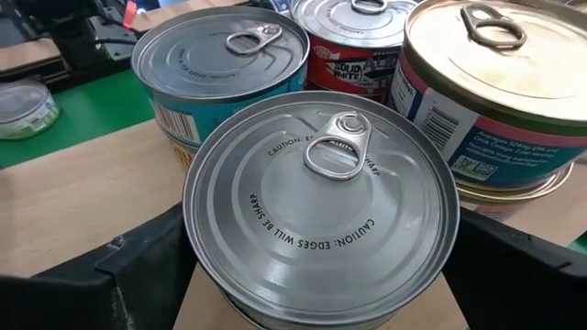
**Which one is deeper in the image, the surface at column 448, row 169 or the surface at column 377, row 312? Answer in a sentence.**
Of the surface at column 377, row 312 and the surface at column 448, row 169, the more distant from the viewpoint is the surface at column 448, row 169.

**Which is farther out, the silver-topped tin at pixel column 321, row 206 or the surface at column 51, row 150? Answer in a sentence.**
Between the surface at column 51, row 150 and the silver-topped tin at pixel column 321, row 206, the one that lies farther from the camera is the surface at column 51, row 150.

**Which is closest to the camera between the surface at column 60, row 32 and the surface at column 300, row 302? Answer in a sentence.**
Of the surface at column 60, row 32 and the surface at column 300, row 302, the camera is closer to the surface at column 300, row 302.

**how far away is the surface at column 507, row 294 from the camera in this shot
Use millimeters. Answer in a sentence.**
In camera coordinates, the surface at column 507, row 294 has a depth of 70 millimetres.

